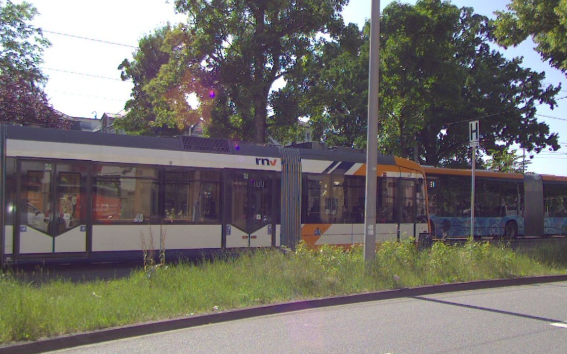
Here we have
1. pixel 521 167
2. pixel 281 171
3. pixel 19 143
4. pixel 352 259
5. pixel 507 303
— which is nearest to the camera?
pixel 507 303

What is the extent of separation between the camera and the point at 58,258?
40.6 feet

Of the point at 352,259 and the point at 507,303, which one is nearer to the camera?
the point at 507,303

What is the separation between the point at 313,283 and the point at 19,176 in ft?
23.2

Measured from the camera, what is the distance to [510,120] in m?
43.9

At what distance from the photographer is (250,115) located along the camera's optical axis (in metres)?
27.9

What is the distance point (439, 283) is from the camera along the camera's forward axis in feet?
31.6

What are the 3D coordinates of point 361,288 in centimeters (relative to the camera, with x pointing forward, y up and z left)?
(857, -185, -134)

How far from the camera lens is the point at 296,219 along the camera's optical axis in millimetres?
14659

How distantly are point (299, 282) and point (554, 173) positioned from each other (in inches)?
950

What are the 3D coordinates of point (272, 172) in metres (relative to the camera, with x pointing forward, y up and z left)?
(14.10, 0.13, 0.32)

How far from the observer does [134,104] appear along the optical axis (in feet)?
155

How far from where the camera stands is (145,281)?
7.74m

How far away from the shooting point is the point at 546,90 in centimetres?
4474

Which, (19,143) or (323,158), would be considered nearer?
(19,143)

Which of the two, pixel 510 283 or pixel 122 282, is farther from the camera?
pixel 510 283

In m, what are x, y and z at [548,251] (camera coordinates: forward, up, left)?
(13.76, -1.95, -7.19)

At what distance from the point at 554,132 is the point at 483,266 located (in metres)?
44.4

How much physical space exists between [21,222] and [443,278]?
9.07 metres

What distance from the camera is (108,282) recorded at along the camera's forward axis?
26.0ft

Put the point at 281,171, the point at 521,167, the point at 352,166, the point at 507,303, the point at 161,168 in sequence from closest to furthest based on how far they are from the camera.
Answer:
the point at 507,303 < the point at 161,168 < the point at 281,171 < the point at 352,166 < the point at 521,167

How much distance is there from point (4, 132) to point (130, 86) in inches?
1282

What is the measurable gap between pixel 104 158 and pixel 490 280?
29.7 ft
